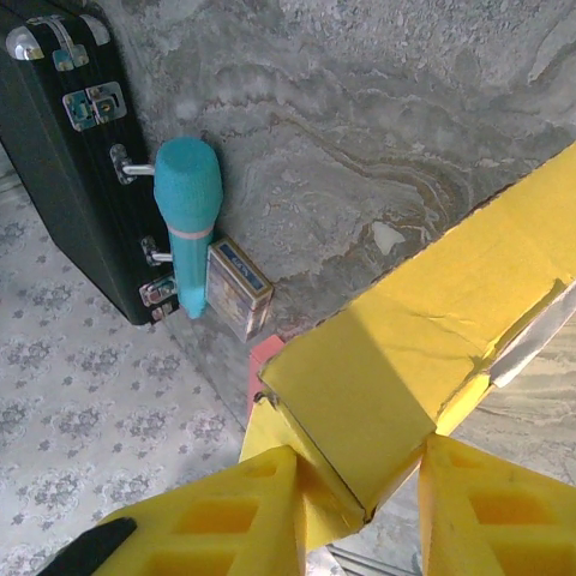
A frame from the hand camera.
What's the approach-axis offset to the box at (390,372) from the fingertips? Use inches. Looks like 0.3 inches.
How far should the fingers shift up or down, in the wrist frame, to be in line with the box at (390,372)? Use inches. Looks like 0.7 inches up.
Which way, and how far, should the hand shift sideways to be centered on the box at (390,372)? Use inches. Approximately 0.2 inches right.
